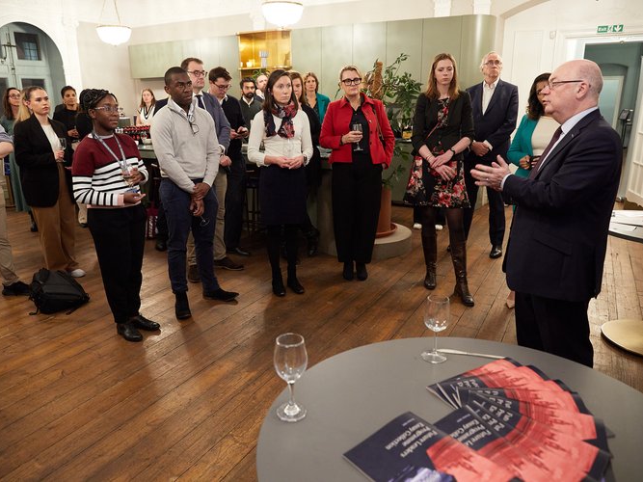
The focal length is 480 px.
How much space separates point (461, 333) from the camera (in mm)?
3159

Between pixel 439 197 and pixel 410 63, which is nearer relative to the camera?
pixel 439 197

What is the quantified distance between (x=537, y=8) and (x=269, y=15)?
3.80m

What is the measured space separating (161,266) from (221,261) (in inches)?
23.4

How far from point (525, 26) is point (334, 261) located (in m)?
4.96

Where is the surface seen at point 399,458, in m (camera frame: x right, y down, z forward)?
(0.17, 0.46, 1.02)

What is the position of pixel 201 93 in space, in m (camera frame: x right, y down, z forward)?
(-0.95, -1.18, 3.79)

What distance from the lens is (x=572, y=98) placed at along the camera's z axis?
1.82 metres

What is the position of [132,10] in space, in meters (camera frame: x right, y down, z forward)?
(-3.77, -4.60, 9.47)

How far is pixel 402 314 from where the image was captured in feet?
11.2

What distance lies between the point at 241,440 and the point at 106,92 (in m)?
2.00

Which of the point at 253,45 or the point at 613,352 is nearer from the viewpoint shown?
the point at 613,352

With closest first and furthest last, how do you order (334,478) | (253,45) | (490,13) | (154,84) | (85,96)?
(334,478) < (85,96) < (490,13) < (253,45) < (154,84)

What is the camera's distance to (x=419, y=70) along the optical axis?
6.80 m

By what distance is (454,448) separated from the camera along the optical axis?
3.41 ft

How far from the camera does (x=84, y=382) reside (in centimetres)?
258

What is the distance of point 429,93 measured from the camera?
348 cm

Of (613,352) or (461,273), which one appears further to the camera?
(461,273)

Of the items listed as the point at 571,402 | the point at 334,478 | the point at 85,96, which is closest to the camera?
the point at 334,478

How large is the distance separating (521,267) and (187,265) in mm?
2992

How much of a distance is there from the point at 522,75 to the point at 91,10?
25.1ft

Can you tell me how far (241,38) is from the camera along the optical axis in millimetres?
8187

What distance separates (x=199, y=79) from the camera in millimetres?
3682
